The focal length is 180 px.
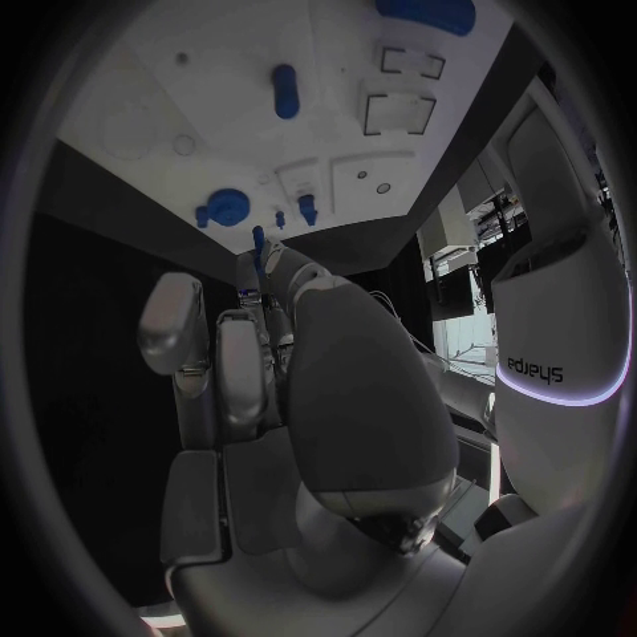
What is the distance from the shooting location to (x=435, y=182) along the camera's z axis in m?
0.23

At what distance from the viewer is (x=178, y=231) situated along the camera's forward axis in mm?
233

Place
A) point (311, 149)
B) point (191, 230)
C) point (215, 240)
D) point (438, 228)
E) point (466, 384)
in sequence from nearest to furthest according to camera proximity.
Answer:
point (311, 149) < point (191, 230) < point (215, 240) < point (466, 384) < point (438, 228)

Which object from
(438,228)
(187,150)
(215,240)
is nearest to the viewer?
(187,150)

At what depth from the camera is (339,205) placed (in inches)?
10.65

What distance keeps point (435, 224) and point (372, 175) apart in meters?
1.48

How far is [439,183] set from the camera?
234mm

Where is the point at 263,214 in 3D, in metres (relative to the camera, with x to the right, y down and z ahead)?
(-0.082, -0.134, 0.264)

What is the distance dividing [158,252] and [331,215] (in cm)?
33.8

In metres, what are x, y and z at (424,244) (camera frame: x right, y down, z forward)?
(1.008, -0.538, 1.407)

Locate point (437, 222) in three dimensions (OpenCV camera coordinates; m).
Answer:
(1.037, -0.647, 1.214)

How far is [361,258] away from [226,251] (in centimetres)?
42.2

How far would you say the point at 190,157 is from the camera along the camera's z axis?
0.13 metres

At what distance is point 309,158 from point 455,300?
5.572 ft

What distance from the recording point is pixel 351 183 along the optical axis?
22.2cm

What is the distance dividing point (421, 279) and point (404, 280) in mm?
180

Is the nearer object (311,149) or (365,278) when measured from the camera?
(311,149)

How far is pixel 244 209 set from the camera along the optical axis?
224 mm

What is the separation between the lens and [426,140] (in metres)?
0.15

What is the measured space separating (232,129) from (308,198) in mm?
132

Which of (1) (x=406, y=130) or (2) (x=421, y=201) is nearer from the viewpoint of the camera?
(1) (x=406, y=130)

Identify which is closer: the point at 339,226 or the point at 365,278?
the point at 339,226

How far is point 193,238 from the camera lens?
0.876ft
